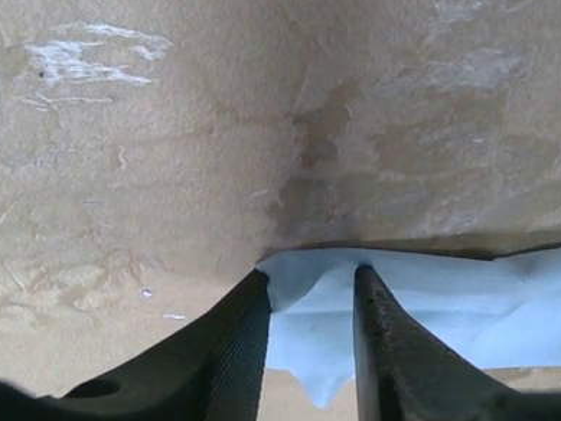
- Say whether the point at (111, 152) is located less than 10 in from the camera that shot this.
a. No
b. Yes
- b
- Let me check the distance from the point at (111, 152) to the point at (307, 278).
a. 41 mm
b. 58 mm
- b
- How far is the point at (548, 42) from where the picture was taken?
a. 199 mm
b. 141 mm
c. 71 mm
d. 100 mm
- d
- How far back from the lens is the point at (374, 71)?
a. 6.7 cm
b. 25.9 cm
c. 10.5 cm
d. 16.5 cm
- c
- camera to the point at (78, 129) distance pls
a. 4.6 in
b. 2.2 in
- a
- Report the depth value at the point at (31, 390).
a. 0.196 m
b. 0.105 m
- a
